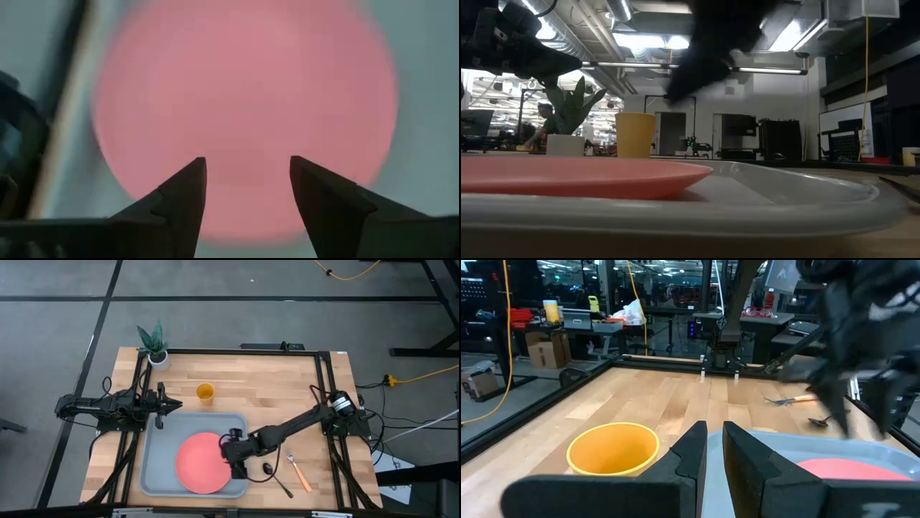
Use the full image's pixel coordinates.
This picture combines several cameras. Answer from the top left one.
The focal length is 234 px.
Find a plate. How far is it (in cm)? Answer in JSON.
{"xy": [244, 93], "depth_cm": 20.7}
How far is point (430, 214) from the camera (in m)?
0.174
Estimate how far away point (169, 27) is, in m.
0.228
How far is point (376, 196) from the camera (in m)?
0.070
